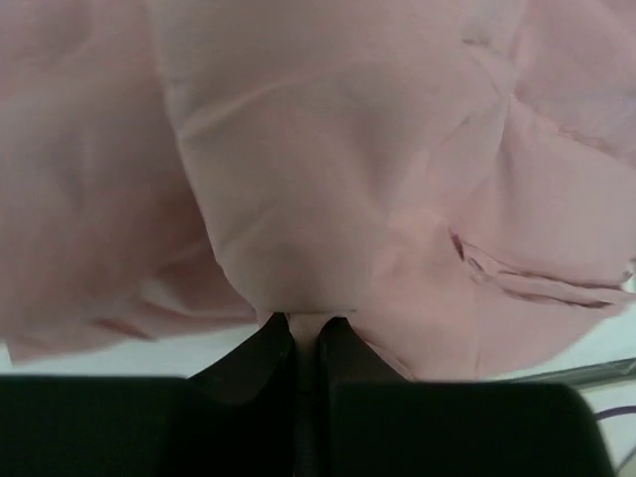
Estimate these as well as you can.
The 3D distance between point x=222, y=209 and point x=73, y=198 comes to 8 centimeters.
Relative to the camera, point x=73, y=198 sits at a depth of 19 centimeters.
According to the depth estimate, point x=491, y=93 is 21 centimeters from the camera.
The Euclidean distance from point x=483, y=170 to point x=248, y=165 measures 13 centimeters.
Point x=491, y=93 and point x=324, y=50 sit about 9 centimeters from each other.
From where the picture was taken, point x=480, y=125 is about 21 centimeters away.
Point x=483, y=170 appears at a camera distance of 23 centimeters.
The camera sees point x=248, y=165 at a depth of 16 centimeters.
